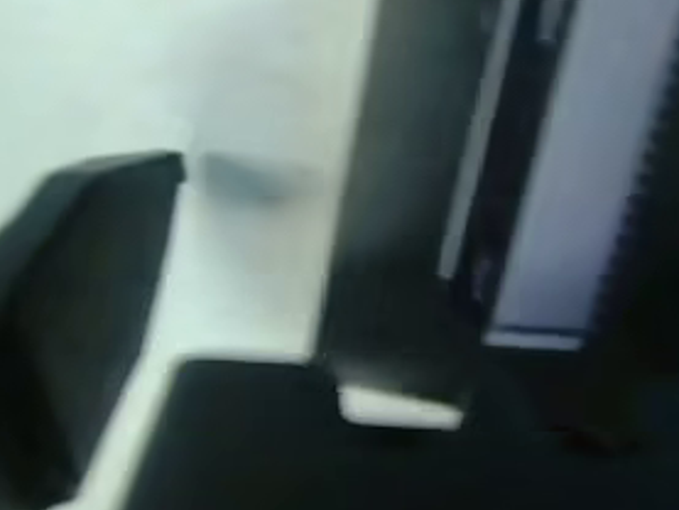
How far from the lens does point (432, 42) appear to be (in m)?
0.094

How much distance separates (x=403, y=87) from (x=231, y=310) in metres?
0.056

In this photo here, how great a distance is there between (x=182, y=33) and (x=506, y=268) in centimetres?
6.5

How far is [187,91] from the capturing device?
0.403ft

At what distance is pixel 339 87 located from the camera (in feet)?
0.387

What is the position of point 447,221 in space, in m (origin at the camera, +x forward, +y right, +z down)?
(0.098, 0.015, -0.005)

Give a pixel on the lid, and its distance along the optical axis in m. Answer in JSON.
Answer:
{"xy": [616, 40], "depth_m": 0.088}

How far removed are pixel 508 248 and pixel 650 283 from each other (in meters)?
0.020

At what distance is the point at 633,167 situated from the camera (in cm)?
9.2

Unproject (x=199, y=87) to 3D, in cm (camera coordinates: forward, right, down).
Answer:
(12.2, -2.3, -2.8)

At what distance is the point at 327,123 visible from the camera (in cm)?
12.0

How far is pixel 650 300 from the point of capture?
9.5cm

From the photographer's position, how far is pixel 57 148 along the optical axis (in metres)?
0.130

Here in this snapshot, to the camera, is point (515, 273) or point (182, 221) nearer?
point (515, 273)

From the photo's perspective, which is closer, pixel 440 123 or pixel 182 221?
pixel 440 123

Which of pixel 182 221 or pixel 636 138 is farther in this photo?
pixel 182 221

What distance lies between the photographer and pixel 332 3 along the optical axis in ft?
0.376
